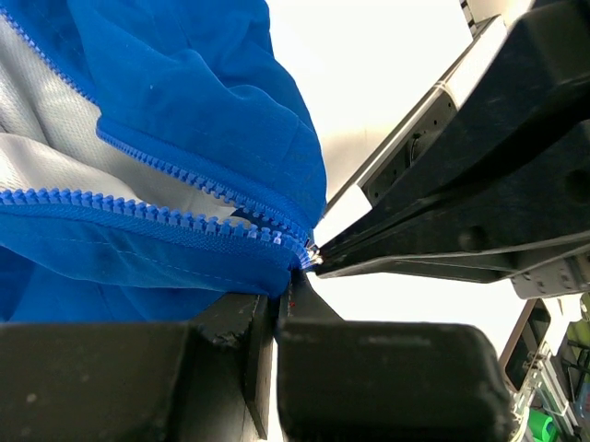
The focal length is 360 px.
[request] Are the camera and the blue hem fabric seen at <138, 267> more than 50 millimetres apart? Format: JSON
[reply] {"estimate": true}
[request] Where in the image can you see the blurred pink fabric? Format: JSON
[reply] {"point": null}
